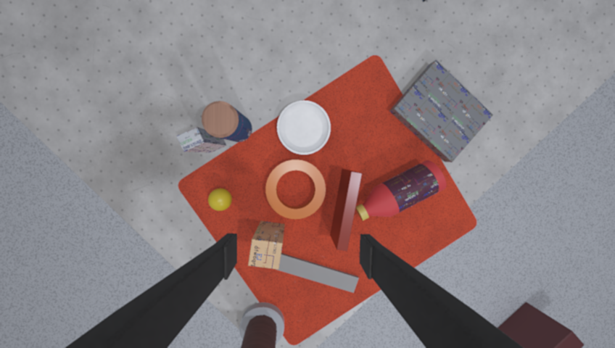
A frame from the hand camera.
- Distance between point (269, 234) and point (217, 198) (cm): 11.9
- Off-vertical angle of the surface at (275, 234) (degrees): 0
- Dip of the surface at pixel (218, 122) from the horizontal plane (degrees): 0
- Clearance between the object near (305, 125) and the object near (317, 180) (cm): 1.1
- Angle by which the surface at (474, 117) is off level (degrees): 0
